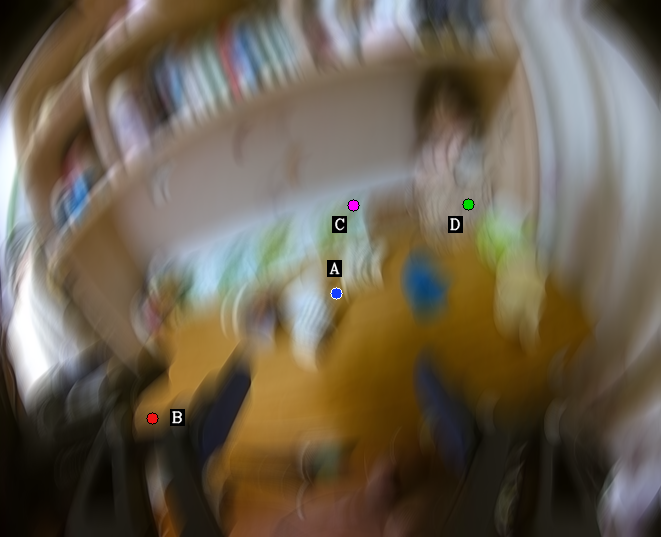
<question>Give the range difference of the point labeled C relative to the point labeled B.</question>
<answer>By about 26.4 centimetres.</answer>
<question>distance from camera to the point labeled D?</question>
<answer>It's roughly 54.5 centimetres from the lens.</answer>
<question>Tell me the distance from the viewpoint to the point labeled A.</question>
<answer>57.7 centimetres from the camera.</answer>
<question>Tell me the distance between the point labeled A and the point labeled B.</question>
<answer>Roughly 54.2 centimetres.</answer>
